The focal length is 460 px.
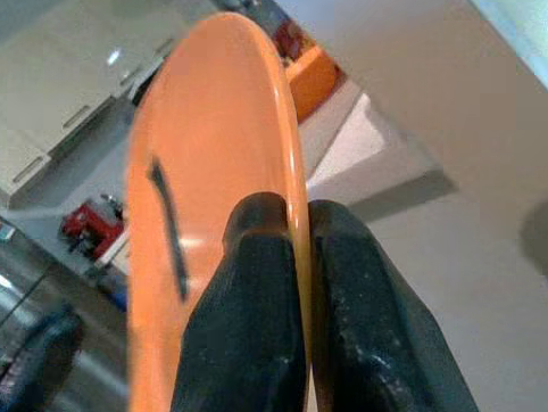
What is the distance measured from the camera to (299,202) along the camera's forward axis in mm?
82

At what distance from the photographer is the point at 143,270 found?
244 mm

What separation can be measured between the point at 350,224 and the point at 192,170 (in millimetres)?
130

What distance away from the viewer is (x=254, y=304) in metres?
0.063

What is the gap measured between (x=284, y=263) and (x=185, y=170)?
0.143 meters

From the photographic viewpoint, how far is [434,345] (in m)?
0.063

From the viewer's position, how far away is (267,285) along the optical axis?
66 millimetres

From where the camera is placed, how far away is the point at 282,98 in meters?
0.094

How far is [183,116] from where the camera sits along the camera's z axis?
0.665 ft

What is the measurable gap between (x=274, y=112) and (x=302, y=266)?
34 mm

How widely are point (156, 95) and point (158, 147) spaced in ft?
0.085

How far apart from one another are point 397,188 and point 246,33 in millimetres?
265

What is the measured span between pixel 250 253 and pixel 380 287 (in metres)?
0.020

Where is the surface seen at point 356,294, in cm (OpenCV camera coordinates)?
(1.1, 1.2, 6.6)

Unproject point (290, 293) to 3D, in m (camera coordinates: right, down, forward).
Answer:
(0.002, 0.012, 0.066)

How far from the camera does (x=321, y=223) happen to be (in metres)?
0.082

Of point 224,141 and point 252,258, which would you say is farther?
point 224,141

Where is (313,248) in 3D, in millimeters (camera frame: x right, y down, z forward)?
(7, 7, 79)

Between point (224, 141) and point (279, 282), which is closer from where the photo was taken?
point (279, 282)

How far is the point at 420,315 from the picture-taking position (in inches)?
2.61
